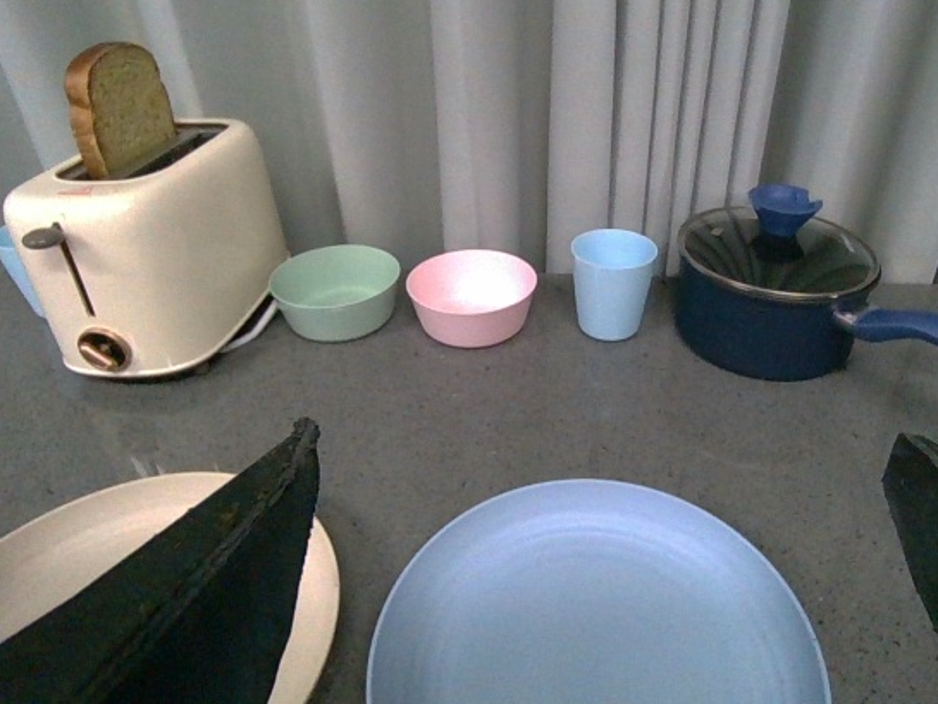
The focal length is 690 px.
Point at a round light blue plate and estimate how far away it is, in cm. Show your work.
Pixel: (592, 601)
Edges: (391, 591), (792, 591)
Span in pixels = 792 - 391 = 401 px
Real span ≈ 21.1 cm
Depth = focal length * real span / span in pixels = 690 * 21.1 / 401 = 36.3 cm
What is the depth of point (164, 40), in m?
0.614
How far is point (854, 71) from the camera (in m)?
0.595
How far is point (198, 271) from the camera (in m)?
0.536
